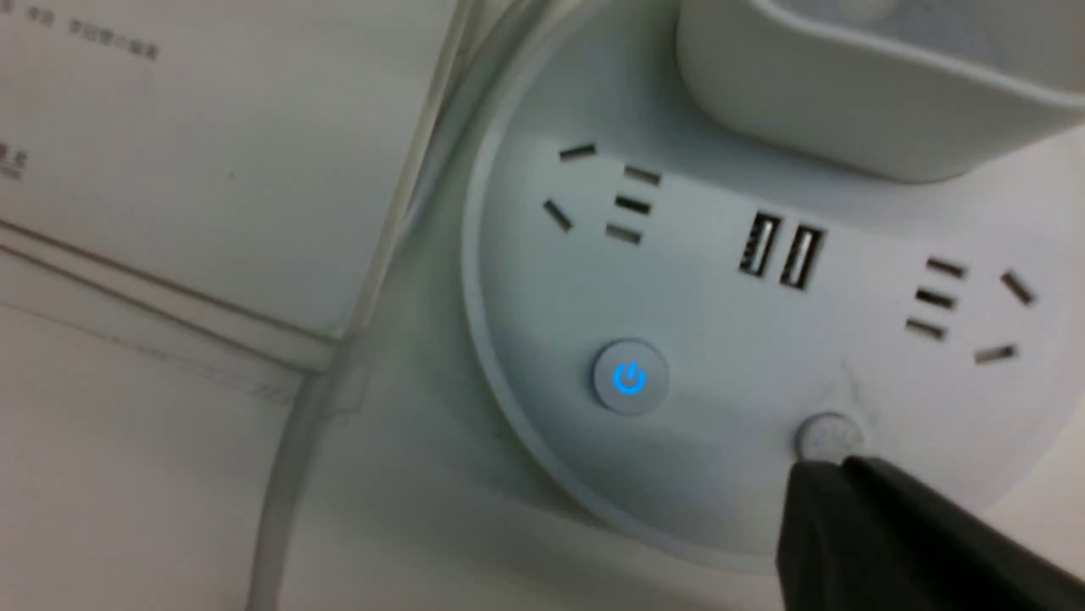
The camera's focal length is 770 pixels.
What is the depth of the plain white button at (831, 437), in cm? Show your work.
Real size ≈ 1.4 cm
Opposite edges: (795, 437), (865, 437)
Apparent size = 865 - 795 = 70 px
Distance from the camera = focal length × real size / apparent size = 770 × 1.4 / 70 = 15.4 cm
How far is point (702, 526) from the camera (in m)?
0.160
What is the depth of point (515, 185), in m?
0.162
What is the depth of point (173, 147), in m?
0.158
